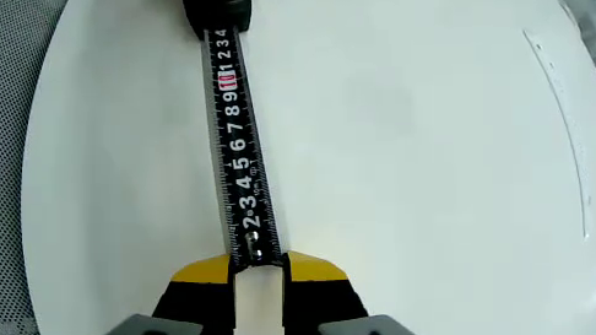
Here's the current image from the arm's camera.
The depth of the numbered blade seen at (245,198) is 0.120 metres.
A gripper closing on the numbered blade seen at (245,198) needs an opening of about 0.023 metres.
